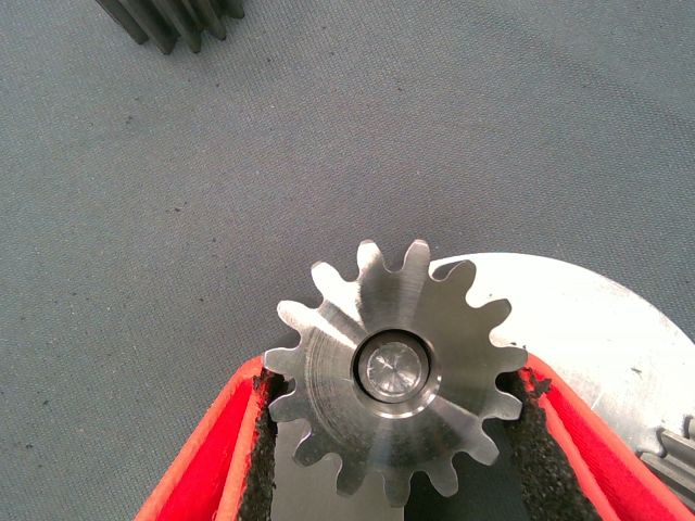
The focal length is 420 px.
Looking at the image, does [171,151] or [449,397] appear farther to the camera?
[171,151]

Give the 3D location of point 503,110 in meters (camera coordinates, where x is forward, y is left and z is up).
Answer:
(0.119, -0.043, 0.041)

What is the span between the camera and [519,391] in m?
0.079

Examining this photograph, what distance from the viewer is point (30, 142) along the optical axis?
0.384 feet

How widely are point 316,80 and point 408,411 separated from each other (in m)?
0.091

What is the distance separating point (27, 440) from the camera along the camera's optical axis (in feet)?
0.379

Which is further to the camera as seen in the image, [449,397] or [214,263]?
[214,263]

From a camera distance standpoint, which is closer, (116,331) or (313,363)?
(313,363)

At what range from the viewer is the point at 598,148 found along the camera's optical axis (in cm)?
11.9

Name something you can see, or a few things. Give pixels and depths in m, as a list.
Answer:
- larger gear [395, 375]: 0.077 m
- round silver plate [608, 326]: 0.110 m

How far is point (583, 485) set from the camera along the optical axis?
0.202 ft

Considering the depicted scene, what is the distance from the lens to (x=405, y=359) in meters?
0.078

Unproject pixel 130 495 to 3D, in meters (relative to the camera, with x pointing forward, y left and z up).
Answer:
(0.115, 0.062, -0.067)

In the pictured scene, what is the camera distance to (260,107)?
0.387ft

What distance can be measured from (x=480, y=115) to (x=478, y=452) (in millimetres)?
88

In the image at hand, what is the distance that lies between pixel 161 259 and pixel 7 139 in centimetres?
5.6

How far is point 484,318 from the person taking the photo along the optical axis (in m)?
0.078
